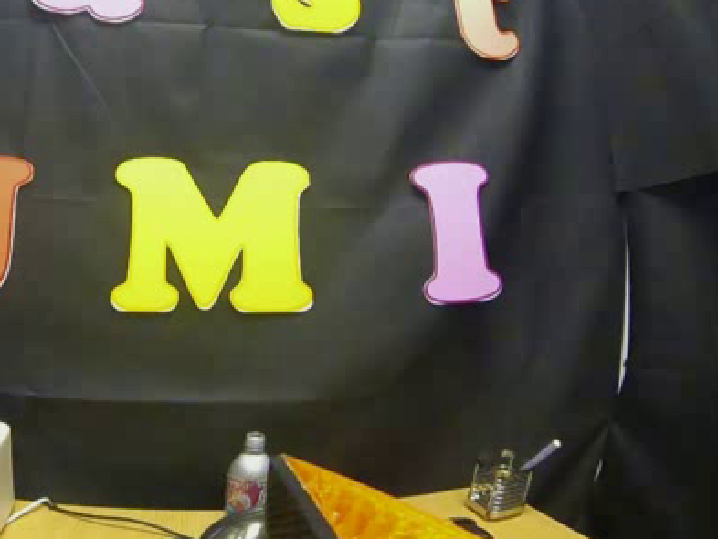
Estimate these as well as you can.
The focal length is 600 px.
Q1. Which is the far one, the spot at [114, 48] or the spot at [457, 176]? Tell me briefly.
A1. The spot at [457, 176].

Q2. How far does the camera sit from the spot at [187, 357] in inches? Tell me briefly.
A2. 38.2 inches.

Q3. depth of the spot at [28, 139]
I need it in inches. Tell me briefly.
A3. Around 34.9 inches.

